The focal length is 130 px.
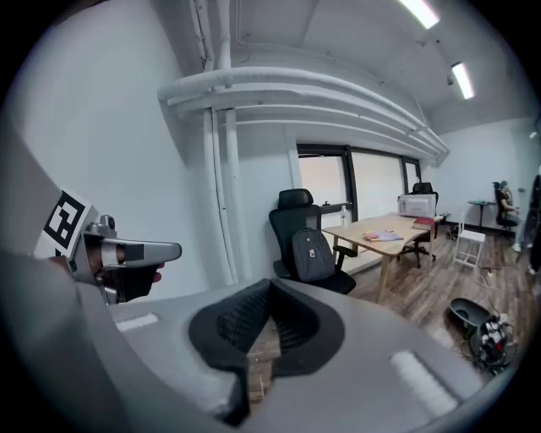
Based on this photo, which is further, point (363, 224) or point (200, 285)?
point (363, 224)

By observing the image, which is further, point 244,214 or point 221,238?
point 244,214

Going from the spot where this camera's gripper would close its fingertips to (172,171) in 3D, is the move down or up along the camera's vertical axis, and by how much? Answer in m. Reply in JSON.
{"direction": "up", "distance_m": 0.421}

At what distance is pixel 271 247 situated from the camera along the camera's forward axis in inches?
52.25

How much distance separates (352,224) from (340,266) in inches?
21.02

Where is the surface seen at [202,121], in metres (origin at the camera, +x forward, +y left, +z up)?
(1.053, 0.704, 0.983)

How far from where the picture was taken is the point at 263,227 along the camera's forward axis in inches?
50.83

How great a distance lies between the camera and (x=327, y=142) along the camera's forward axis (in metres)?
1.527

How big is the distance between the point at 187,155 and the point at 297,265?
1.479 meters

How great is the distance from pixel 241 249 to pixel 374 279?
5.625 ft

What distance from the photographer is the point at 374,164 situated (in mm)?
1778

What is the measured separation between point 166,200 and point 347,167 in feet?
7.161

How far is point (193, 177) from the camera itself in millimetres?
1129

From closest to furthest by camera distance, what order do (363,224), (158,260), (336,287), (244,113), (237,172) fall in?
1. (158,260)
2. (336,287)
3. (237,172)
4. (244,113)
5. (363,224)

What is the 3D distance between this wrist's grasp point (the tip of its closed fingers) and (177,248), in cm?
12.8

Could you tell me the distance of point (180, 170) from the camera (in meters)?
0.999

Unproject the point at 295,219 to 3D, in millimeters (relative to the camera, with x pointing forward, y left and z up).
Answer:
(1216, -242, -33)

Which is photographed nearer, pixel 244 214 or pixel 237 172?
pixel 237 172

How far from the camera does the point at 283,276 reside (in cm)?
77.3

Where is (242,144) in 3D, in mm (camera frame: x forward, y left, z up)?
(1174, 284, 726)

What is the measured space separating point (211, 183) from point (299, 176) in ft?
2.786

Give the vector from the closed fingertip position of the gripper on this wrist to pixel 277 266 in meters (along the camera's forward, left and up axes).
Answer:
(0.806, -0.061, -0.325)

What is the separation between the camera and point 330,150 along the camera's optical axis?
5.224 feet

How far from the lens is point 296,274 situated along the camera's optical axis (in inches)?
37.95

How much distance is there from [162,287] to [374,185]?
2909 millimetres

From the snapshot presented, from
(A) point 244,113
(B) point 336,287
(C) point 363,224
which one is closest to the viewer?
(B) point 336,287

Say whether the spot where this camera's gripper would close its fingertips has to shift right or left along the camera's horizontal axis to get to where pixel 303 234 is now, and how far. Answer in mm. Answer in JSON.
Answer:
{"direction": "right", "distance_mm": 300}
